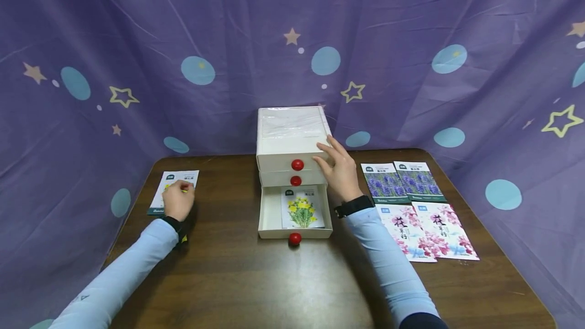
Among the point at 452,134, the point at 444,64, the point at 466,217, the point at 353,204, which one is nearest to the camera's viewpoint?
the point at 353,204

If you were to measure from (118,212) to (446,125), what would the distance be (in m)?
1.004

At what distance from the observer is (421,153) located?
0.792 metres

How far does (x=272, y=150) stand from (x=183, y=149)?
430mm

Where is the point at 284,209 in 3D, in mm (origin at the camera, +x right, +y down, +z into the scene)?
(-11, 143, 620)

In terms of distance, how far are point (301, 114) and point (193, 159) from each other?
0.457m

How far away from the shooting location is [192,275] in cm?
50.6

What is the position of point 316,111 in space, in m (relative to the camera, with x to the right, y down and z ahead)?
(0.079, -0.165, 0.599)

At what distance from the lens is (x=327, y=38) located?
47.5 cm

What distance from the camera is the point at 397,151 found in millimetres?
804

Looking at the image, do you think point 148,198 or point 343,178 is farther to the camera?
point 148,198

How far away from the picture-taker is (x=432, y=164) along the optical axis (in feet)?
2.460

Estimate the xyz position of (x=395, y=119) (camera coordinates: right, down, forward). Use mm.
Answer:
(345, -159, 687)

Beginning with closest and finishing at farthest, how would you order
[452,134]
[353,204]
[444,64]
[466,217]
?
[353,204]
[444,64]
[466,217]
[452,134]

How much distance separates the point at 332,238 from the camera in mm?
569

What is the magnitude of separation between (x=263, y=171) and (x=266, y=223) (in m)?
0.171

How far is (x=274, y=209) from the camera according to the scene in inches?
24.39

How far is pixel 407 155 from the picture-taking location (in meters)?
0.789

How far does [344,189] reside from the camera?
0.444 metres

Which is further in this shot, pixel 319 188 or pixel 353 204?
pixel 319 188

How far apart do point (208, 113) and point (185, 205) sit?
281mm

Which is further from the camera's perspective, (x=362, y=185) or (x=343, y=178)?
(x=362, y=185)

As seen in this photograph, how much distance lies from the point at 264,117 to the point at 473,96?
56.4cm
